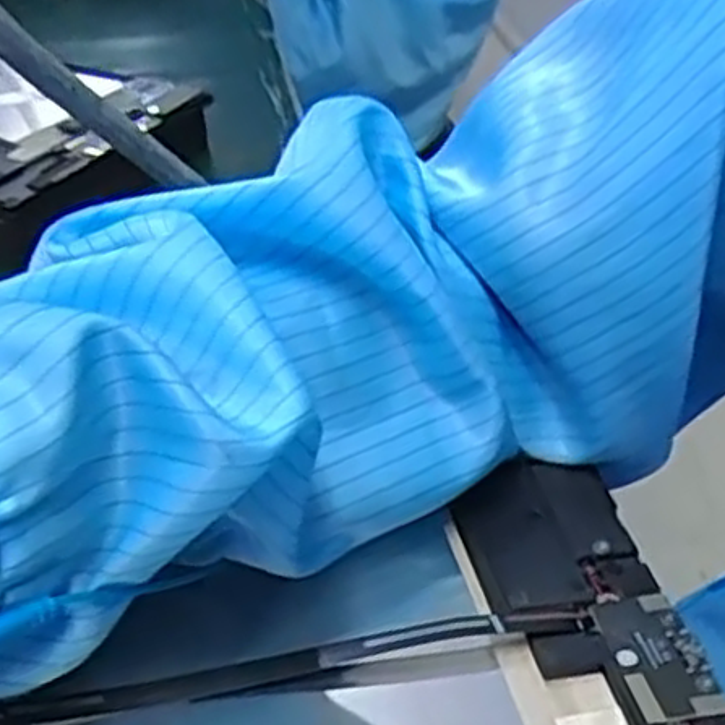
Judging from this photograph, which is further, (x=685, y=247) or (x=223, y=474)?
(x=685, y=247)

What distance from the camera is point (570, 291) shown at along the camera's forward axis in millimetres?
267

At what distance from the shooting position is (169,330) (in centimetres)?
21.8

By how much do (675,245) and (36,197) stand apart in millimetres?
274

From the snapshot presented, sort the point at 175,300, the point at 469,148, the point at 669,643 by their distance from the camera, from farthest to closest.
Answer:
the point at 469,148
the point at 669,643
the point at 175,300

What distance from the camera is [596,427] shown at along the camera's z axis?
0.917 ft

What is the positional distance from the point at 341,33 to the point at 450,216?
2.883 ft

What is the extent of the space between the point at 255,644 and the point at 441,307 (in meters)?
0.098

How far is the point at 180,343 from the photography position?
21.7cm

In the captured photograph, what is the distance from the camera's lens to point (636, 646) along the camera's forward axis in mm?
240

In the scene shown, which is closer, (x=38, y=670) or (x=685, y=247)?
(x=38, y=670)

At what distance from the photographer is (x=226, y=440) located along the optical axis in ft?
0.640

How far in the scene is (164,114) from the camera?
1.669 feet

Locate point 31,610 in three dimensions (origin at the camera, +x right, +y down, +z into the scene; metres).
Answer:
(-0.063, 0.047, 0.190)

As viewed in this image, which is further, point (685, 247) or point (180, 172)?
point (180, 172)

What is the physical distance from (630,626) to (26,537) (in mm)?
143

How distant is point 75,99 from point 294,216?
60 mm

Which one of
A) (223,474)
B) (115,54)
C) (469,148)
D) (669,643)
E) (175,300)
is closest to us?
(223,474)

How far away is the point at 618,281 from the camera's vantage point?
0.262 metres

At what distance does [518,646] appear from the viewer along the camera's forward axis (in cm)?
23.8

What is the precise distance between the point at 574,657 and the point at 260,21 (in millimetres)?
556

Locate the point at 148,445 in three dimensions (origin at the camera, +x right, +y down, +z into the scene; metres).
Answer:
(-0.043, 0.017, 0.204)

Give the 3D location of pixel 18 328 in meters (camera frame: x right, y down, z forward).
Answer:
(-0.063, -0.006, 0.188)
